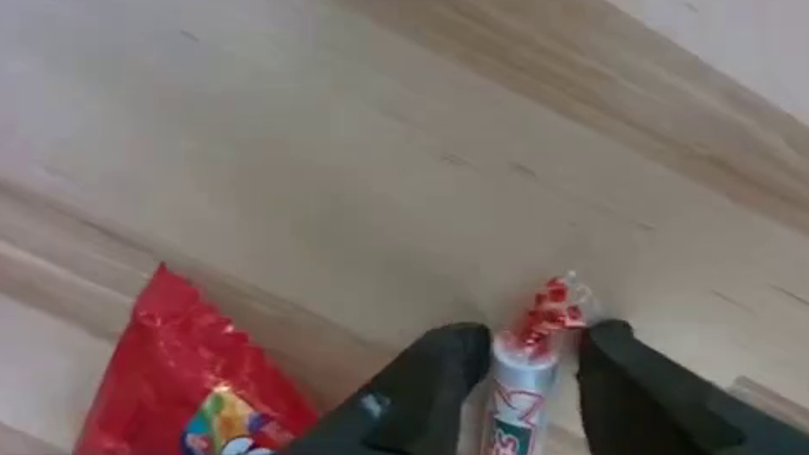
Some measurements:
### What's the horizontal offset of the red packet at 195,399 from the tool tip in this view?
Left by 6.0 cm

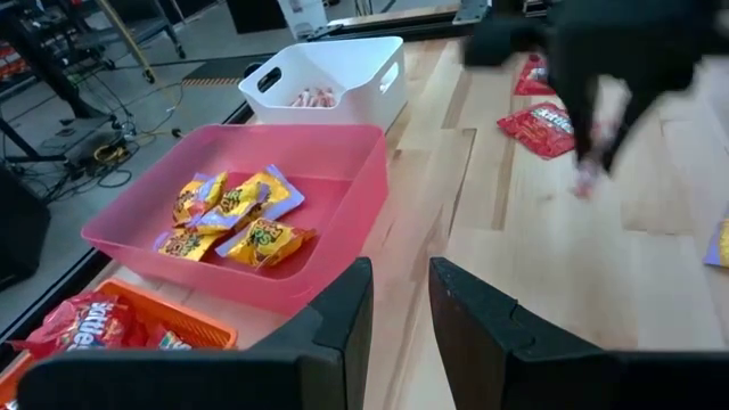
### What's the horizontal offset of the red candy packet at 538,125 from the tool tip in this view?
Right by 17.2 cm

